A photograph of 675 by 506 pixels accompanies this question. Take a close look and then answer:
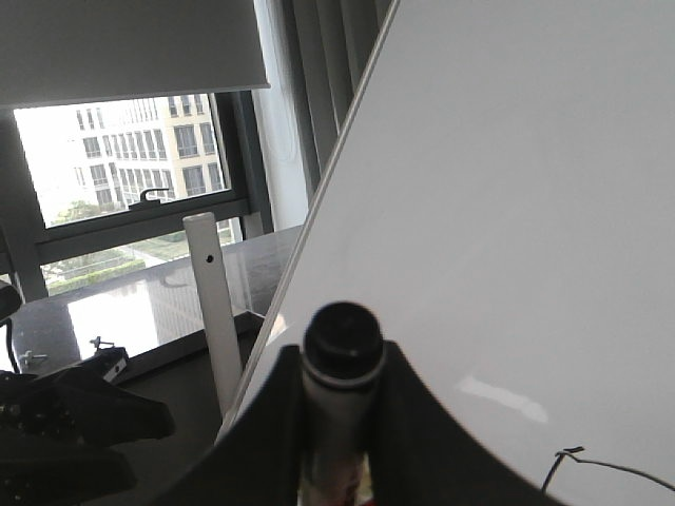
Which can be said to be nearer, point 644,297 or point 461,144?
point 644,297

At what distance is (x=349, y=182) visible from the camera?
26.15 inches

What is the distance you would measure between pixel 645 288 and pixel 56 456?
0.380 metres

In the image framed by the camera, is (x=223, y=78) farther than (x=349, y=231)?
Yes

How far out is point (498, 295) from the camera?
45.3 cm

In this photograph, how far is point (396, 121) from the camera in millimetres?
634

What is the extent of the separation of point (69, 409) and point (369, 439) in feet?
0.923

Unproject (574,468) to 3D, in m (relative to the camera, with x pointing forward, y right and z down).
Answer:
(0.363, 0.162, 0.158)

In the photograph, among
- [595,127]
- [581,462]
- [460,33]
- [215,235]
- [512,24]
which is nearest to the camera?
[581,462]

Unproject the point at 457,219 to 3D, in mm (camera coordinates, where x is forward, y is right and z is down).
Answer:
(515, 115, -22)

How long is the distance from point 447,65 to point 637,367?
381 mm

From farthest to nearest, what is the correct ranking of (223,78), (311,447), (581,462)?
(223,78) > (581,462) > (311,447)

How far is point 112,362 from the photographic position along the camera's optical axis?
0.356 metres

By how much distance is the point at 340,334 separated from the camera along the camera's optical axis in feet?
0.299

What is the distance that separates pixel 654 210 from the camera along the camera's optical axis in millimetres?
378

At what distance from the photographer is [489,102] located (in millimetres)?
528

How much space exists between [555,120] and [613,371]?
8.73 inches

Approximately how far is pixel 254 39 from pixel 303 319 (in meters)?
1.482

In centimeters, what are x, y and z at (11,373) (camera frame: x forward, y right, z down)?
(30.6, -19.4, 7.7)

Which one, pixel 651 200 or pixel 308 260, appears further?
pixel 308 260

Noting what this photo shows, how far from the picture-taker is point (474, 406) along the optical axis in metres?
0.435

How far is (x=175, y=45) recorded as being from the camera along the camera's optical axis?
1693mm

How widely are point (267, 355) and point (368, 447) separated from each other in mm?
591
